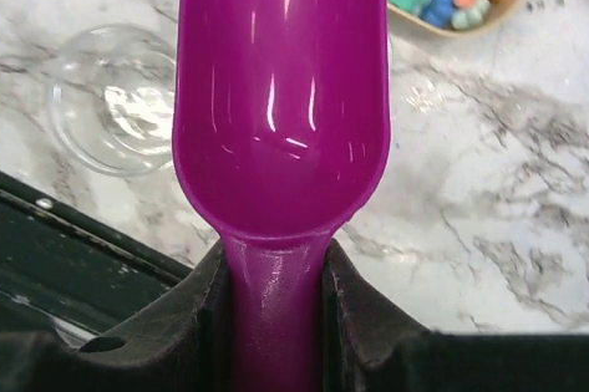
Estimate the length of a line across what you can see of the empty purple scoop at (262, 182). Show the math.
Physical size ≈ 5.1 cm
Endpoints: (181, 182), (377, 182)
Apparent size = 377 − 181 = 196 px
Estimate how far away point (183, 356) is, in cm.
6.9
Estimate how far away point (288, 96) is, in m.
0.147
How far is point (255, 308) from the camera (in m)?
0.112
